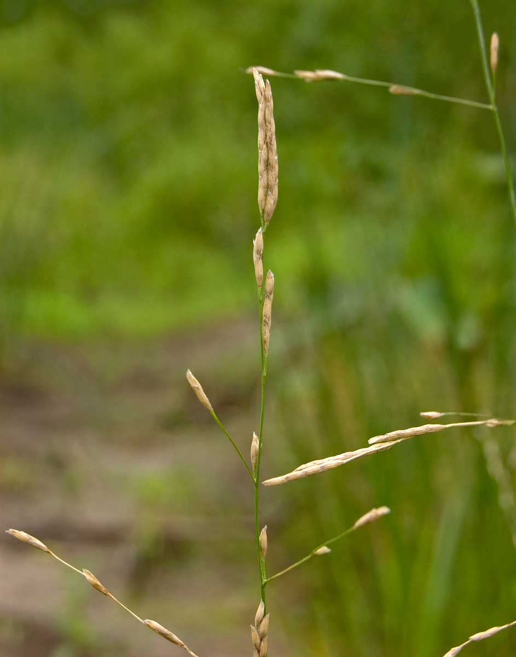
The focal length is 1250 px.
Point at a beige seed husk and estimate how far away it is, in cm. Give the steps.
Pixel: (266, 149)
Opposite edges: (256, 70), (268, 221)
Span in the image = sqrt((268 - 256)^2 + (221 - 70)^2) = 151 px
True span ≈ 2.5 cm
Distance = focal length * true span / span in the image = 1250 * 2.5 / 151 = 20.7 cm
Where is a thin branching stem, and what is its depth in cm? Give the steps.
Pixel: (393, 84)
Opposite edges: (275, 70), (492, 105)
Span in the image = sqrt((492 - 275)^2 + (105 - 70)^2) = 220 px
True span ≈ 3.9 cm
Distance = focal length * true span / span in the image = 1250 * 3.9 / 220 = 22.2 cm
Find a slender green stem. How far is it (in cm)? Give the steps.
Pixel: (259, 453)
Opposite edges: (259, 289), (265, 602)
Span in the image = sqrt((265 - 259)^2 + (602 - 289)^2) = 313 px
True span ≈ 5.0 cm
Distance = focal length * true span / span in the image = 1250 * 5.0 / 313 = 20.0 cm
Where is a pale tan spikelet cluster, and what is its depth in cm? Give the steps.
Pixel: (377, 447)
Opposite edges: (265, 480), (512, 420)
Span in the image = sqrt((512 - 265)^2 + (480 - 420)^2) = 254 px
True span ≈ 4.2 cm
Distance = focal length * true span / span in the image = 1250 * 4.2 / 254 = 20.7 cm
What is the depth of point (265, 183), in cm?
20.7
